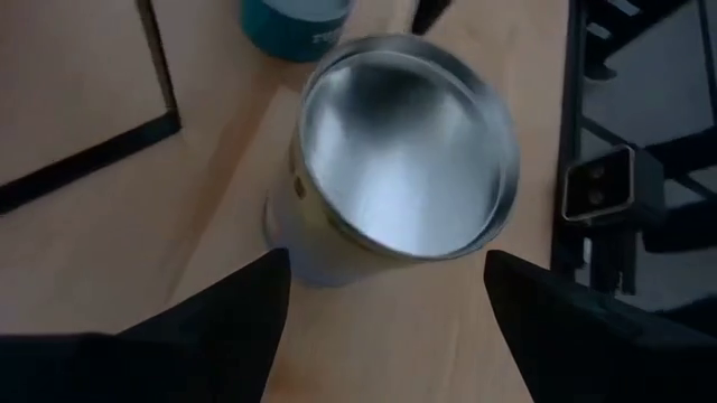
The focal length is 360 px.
[request] What's the distance to the can located at (391, 157) from the camera position? Report lengths in inches. A rough figure will do.
[reply] 4 in.
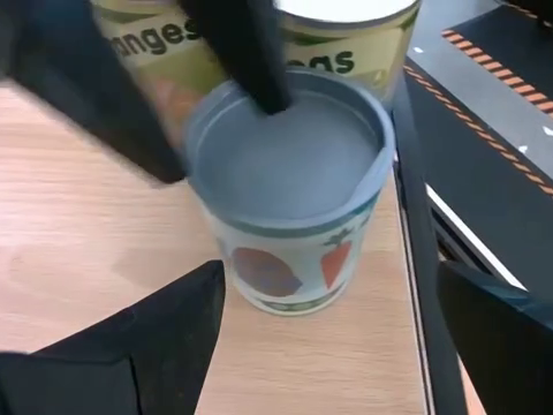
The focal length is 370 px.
[request] What's the distance to the blue-grey-topped can located at (286, 197) from the camera position? Report lengths in inches. A rough figure will do.
[reply] 4 in.
